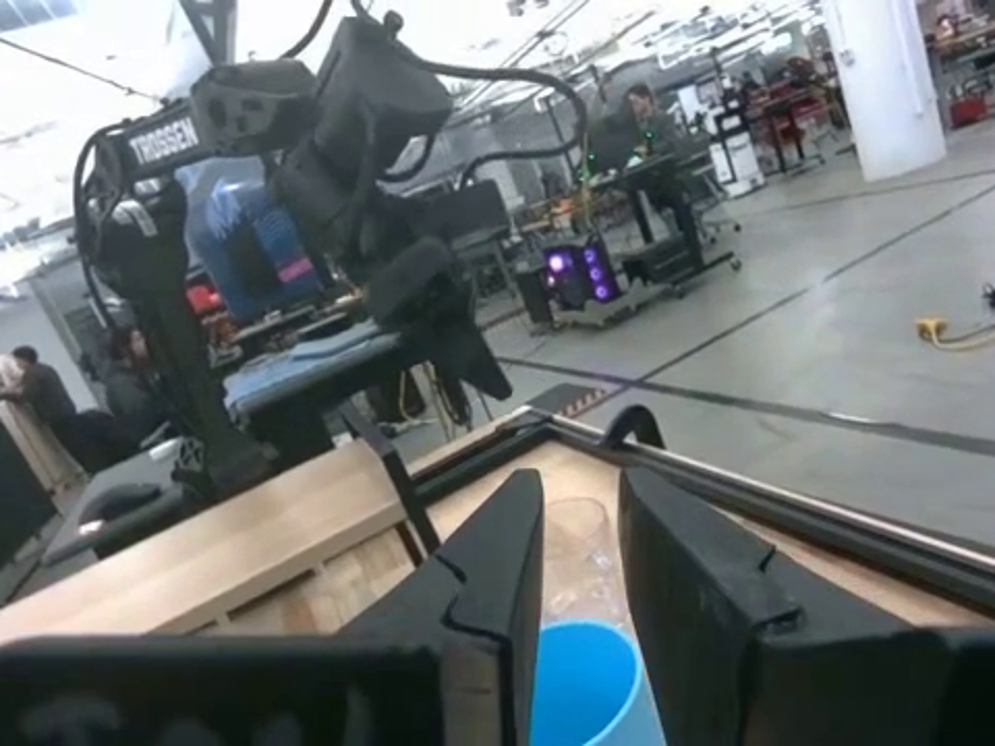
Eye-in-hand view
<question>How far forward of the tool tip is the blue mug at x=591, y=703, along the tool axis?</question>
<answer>15.5 cm in the pointing direction.</answer>
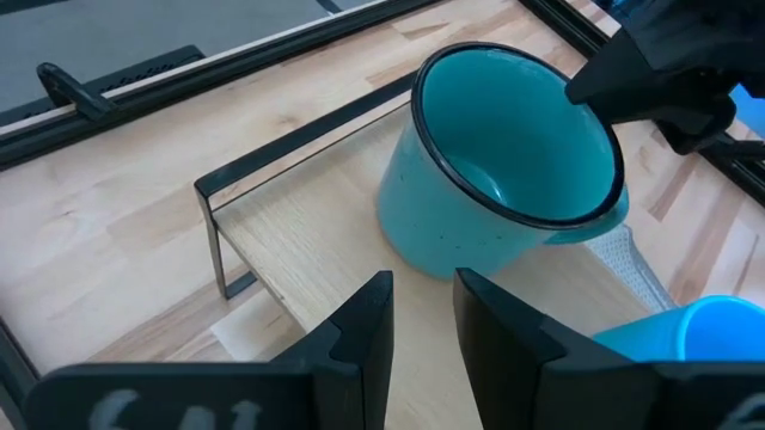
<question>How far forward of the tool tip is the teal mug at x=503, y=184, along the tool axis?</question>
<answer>14.0 cm in the pointing direction.</answer>
